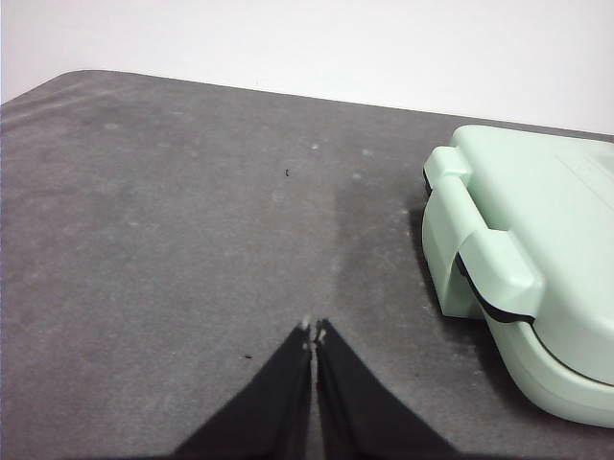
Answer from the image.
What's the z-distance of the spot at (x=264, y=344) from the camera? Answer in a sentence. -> Relative to the camera, the spot at (x=264, y=344) sits at a depth of 264 mm.
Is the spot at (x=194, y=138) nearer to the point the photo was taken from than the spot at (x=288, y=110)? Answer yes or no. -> yes
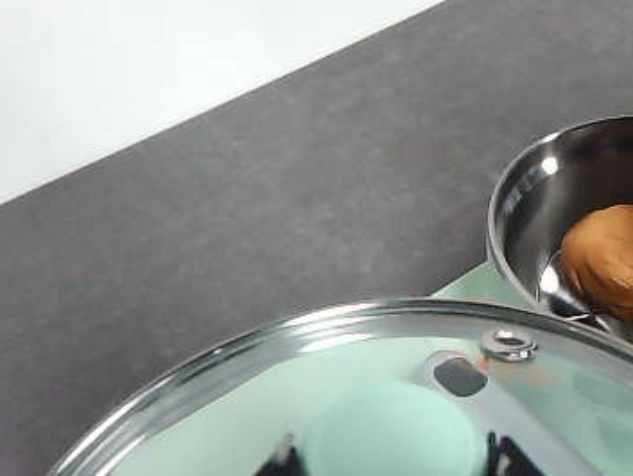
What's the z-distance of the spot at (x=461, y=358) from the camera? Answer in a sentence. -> Relative to the camera, the spot at (x=461, y=358) sits at a depth of 191 mm.
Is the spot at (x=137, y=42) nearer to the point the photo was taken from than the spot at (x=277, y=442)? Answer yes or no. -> no
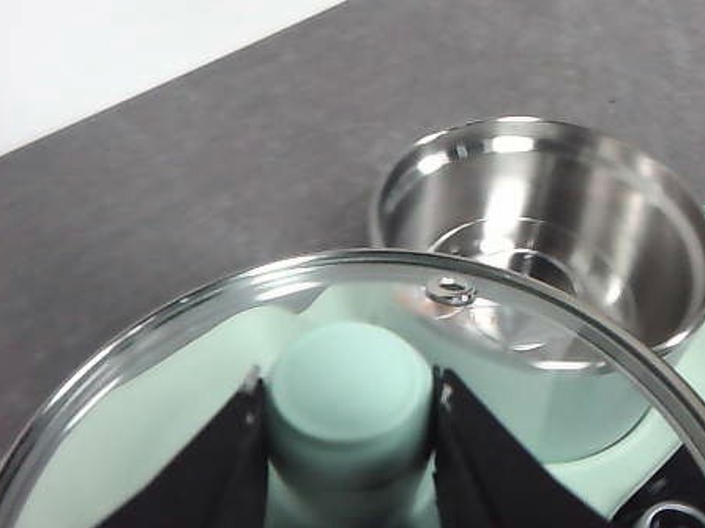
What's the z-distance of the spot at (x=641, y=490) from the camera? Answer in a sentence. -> Relative to the camera, the spot at (x=641, y=490) sits at a depth of 336 mm.
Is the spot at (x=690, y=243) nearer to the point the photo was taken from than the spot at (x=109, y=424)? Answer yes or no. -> no
